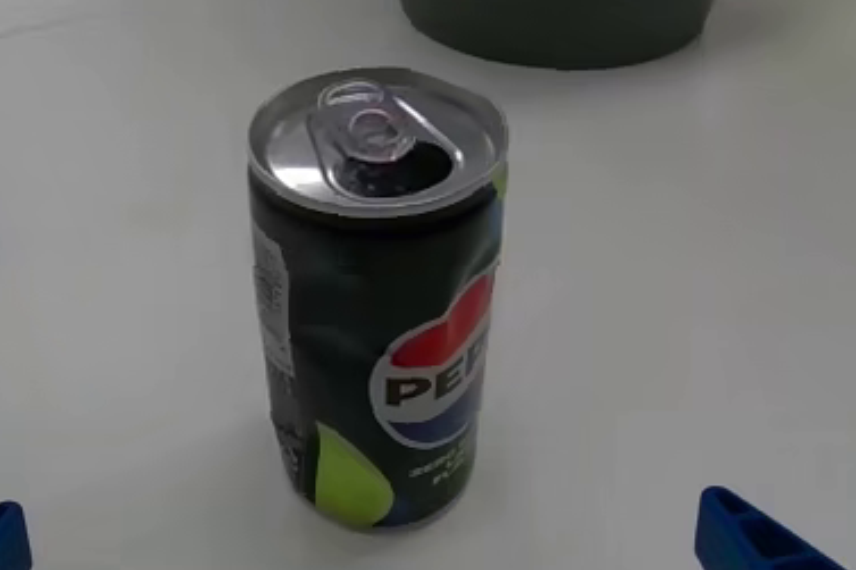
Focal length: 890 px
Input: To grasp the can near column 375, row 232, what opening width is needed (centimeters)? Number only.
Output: 5.1
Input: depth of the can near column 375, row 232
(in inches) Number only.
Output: 6.5
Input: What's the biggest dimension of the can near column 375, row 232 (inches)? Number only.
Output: 4.5
